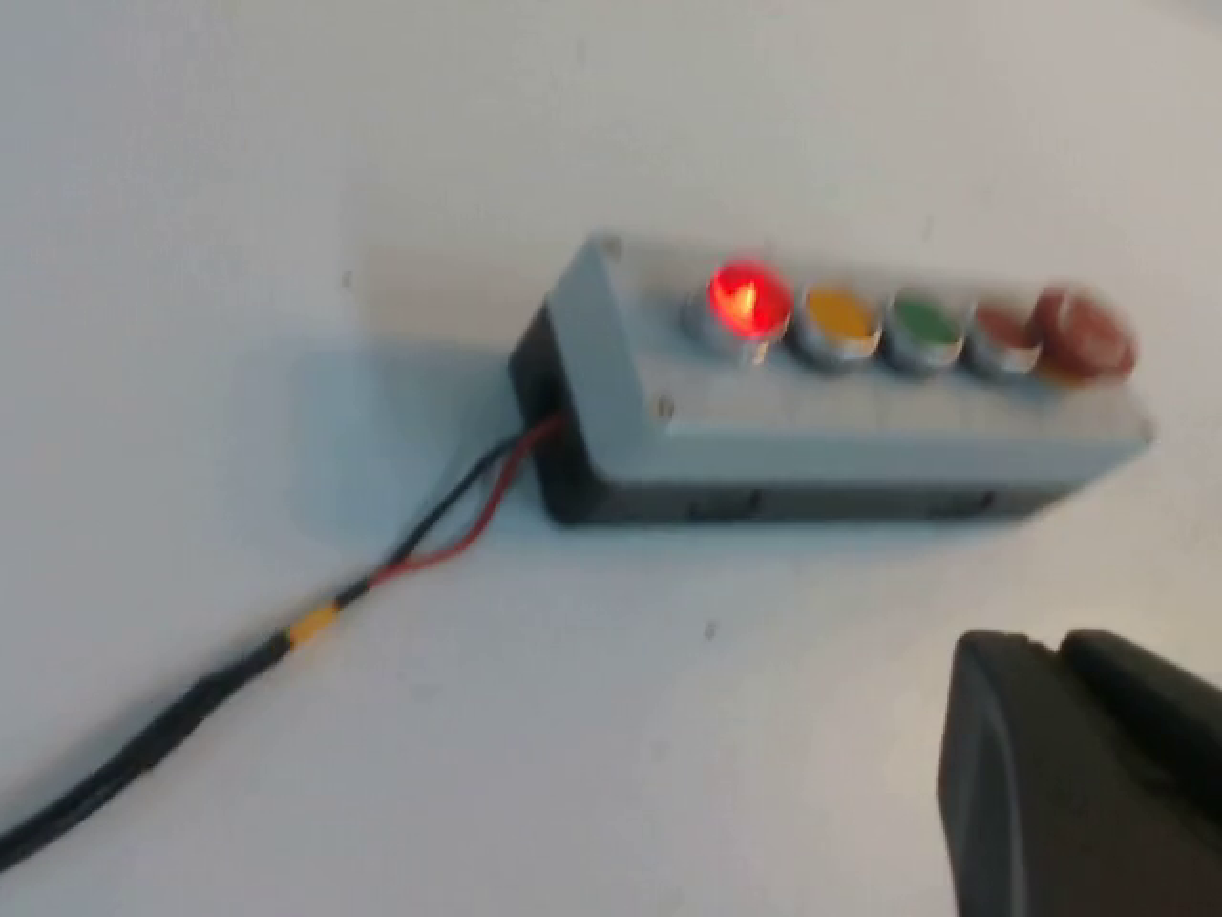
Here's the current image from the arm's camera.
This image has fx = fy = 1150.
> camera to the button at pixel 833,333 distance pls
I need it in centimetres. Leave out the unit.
32.4
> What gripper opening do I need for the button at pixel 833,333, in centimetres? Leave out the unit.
2.6
